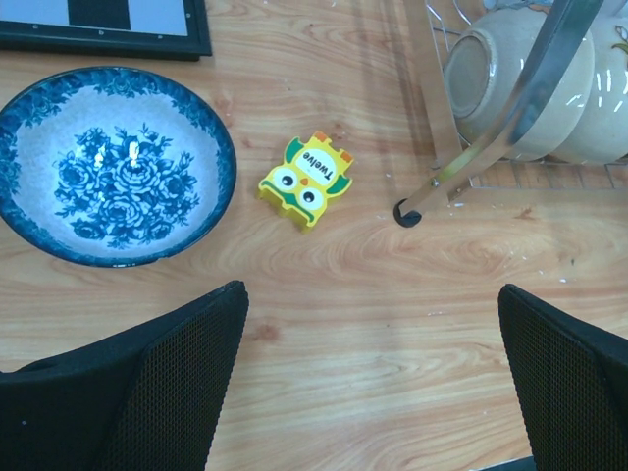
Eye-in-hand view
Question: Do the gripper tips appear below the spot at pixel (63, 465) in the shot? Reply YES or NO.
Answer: NO

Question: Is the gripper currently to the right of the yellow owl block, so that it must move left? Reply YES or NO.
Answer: YES

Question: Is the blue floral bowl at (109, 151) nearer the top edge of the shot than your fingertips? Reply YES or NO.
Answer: YES

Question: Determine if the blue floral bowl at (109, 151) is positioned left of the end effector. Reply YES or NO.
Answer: YES

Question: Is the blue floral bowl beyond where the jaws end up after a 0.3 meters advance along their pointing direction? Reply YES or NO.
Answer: NO

